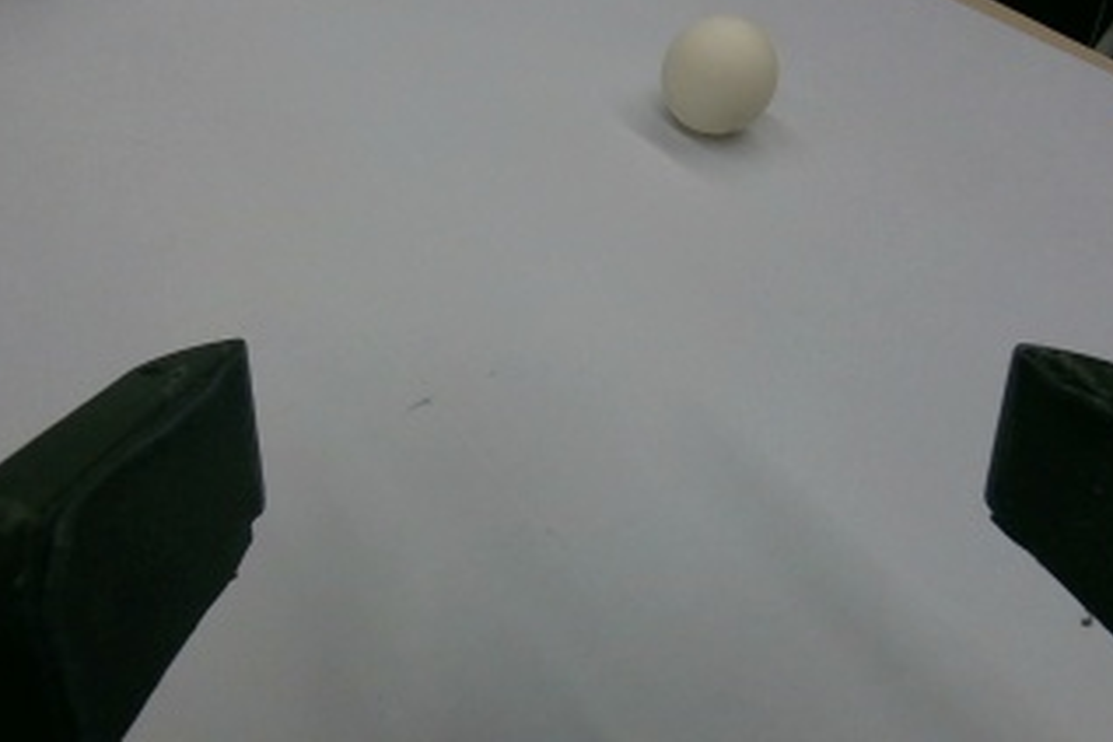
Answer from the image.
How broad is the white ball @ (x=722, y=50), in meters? 0.036
